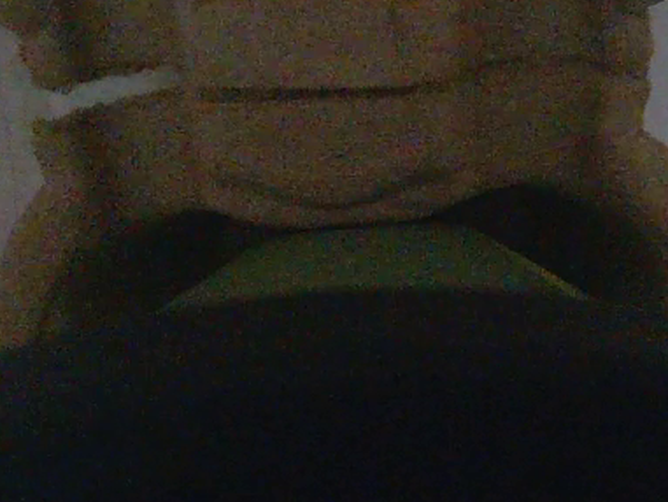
Which is closer: point (37,102), point (633,171)? point (633,171)
What depth does the camera see point (330,71) at? Report lengths in centimeters. 7.7
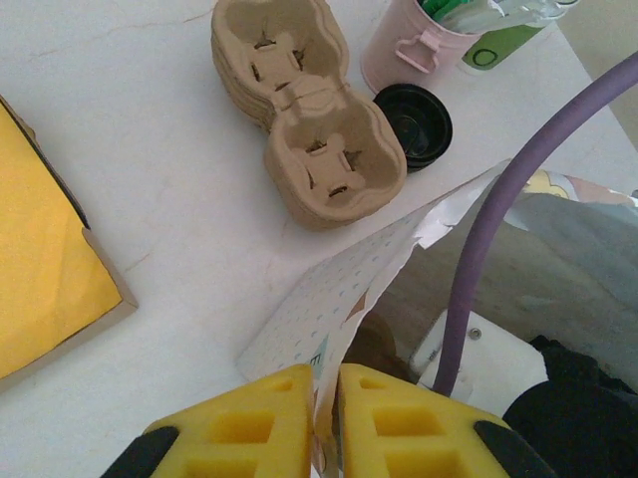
What depth does the camera see point (402,205) at? Report lengths in centimeters. 41.8
